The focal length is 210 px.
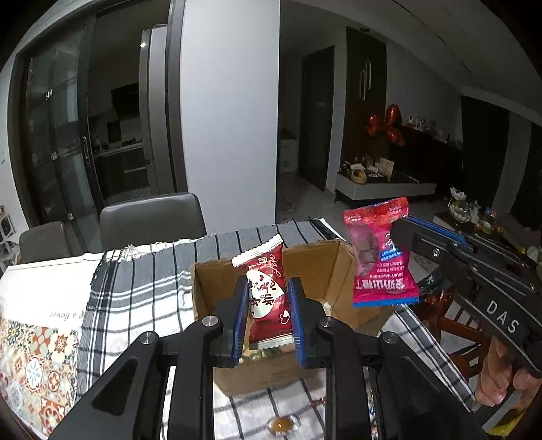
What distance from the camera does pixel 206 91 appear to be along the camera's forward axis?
0.966 m

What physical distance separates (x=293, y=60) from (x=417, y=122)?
7.273ft

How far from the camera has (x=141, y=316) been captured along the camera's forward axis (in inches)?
13.47

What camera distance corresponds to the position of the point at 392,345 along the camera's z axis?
0.198 ft

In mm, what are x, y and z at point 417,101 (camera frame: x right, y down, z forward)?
(2278, -1964, 2100)

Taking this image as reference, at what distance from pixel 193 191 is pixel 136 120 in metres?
2.624

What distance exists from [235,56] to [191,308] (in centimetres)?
128.3

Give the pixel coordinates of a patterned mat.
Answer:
[37, 366]

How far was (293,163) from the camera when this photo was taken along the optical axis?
3465 mm

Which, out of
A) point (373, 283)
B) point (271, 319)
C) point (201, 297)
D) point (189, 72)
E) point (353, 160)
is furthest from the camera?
point (353, 160)

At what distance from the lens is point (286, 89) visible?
9.646 feet

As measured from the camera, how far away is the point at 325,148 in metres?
2.620

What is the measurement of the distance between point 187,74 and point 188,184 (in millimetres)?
702

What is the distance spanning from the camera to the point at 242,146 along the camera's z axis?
1220 millimetres

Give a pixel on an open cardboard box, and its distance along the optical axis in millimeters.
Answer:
[315,267], 336 millimeters

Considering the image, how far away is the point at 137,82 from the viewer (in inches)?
83.51

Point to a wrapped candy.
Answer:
(283,424)

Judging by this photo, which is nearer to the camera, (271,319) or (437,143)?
(271,319)

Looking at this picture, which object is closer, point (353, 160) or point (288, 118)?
point (353, 160)

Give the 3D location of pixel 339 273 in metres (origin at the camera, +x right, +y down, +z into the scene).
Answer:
(0.122, 0.074, 0.337)
